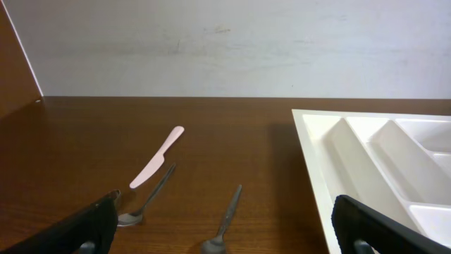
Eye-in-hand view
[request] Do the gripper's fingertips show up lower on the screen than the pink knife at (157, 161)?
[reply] yes
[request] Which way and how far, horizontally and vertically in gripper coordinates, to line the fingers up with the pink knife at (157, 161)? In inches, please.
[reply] 4.5 inches to the left, 5.7 inches down
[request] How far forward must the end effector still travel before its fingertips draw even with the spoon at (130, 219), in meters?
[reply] about 0.131 meters
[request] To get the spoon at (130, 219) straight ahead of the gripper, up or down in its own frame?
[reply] down
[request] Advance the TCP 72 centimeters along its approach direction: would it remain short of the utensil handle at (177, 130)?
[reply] no
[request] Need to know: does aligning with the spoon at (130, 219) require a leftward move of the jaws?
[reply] yes
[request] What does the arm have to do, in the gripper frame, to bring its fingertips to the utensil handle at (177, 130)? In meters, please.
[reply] 0.098 meters to the left, 0.136 meters down, 0.338 meters forward
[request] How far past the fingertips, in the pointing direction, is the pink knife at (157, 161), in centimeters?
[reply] about 24.6 centimeters
